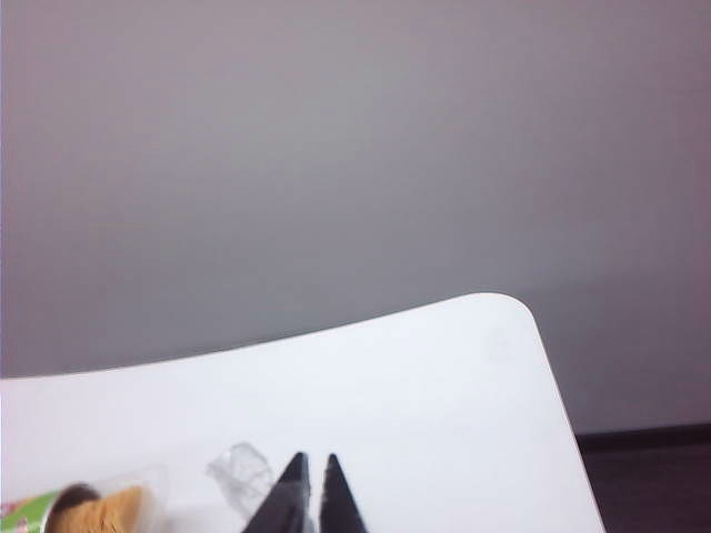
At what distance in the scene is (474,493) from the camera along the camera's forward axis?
1.072ft

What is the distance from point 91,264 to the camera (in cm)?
87.7

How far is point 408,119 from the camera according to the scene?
692 mm

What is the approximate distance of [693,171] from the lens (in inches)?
27.73

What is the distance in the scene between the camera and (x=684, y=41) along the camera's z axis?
61.0 centimetres

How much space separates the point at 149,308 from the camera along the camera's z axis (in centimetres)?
92.5

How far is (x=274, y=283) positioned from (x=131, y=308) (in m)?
0.280

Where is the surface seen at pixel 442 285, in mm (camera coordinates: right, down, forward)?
(137, 36, 855)

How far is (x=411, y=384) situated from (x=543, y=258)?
47.4 centimetres

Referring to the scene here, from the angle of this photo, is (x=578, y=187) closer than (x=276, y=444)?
No

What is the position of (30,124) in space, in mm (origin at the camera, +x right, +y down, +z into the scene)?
(-484, -205, 741)

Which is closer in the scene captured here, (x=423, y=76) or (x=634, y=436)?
(x=423, y=76)

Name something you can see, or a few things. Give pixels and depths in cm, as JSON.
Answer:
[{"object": "chips", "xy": [106, 513], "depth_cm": 32.7}]

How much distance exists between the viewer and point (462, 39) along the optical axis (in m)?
0.631

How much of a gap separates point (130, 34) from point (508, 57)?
48.7 centimetres

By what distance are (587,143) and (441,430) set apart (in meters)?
0.495

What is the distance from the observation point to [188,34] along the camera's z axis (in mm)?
655

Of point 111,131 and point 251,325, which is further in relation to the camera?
point 251,325
